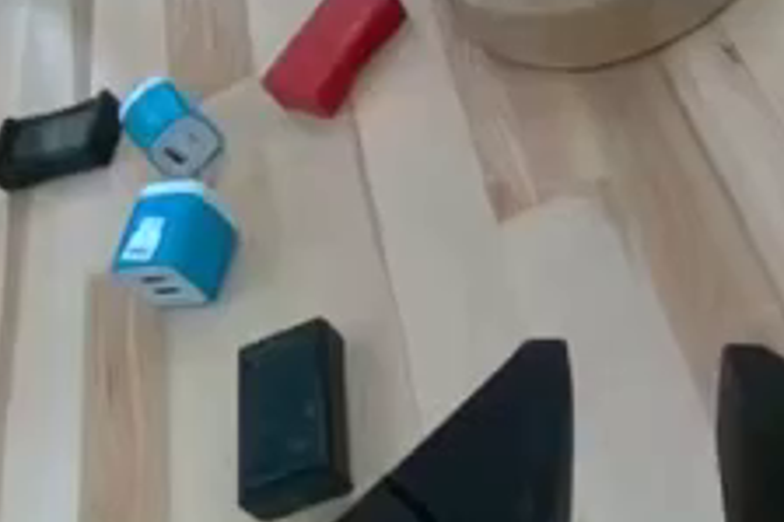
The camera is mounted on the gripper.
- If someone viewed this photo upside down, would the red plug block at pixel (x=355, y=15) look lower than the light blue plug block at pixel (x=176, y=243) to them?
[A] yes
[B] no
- [A] yes
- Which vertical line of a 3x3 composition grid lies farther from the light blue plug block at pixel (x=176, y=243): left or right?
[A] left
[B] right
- [B] right
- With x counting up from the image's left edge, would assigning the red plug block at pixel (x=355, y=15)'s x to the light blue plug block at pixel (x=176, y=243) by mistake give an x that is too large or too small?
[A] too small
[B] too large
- [B] too large
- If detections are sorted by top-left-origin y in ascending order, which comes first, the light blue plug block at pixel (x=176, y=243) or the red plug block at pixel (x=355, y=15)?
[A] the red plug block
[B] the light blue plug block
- [A] the red plug block
